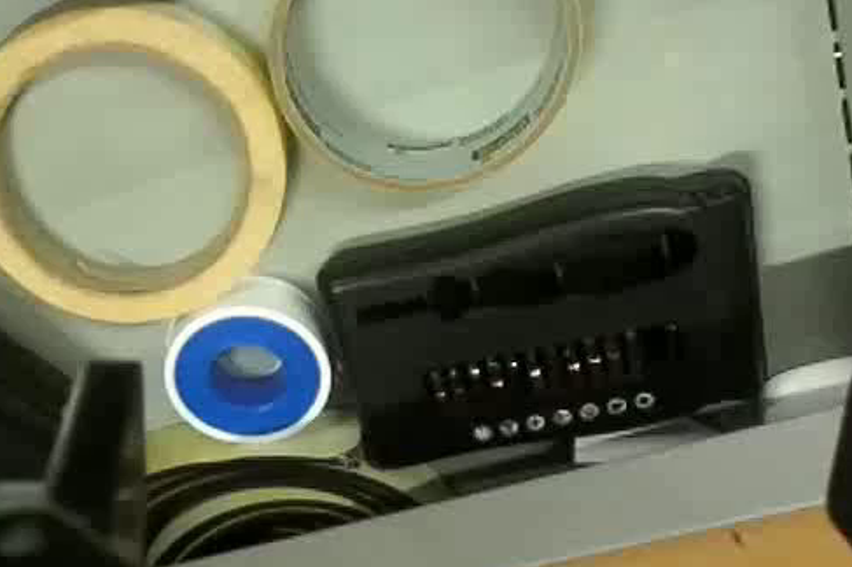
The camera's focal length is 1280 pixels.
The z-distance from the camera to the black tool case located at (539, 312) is 39.4 cm.
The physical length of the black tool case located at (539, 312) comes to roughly 13.2 cm.
